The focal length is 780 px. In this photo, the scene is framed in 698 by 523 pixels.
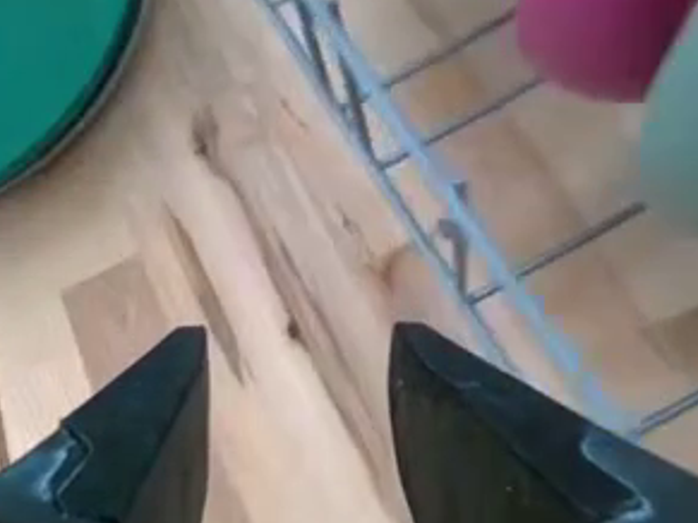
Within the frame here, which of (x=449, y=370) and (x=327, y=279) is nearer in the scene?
(x=449, y=370)

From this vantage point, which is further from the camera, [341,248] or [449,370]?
[341,248]

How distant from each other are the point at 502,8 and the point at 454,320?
0.512ft

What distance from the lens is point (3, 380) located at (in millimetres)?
349

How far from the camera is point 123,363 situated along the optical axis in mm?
345

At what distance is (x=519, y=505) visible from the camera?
7.4 centimetres

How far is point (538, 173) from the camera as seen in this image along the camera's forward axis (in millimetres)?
352

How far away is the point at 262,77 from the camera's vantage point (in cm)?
38.7

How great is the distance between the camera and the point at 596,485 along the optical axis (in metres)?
0.067

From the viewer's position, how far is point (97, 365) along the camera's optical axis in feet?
1.136

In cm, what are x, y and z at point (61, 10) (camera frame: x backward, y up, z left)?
(-40.3, 13.6, 15.6)

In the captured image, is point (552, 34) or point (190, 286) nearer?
point (552, 34)

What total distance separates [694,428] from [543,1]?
17.8cm

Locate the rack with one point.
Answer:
[384,109]

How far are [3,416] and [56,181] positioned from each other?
0.119 meters

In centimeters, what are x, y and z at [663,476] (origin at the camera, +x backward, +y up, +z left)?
(-7.0, -1.8, -2.6)

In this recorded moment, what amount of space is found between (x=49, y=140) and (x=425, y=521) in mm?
315

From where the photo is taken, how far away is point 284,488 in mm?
320
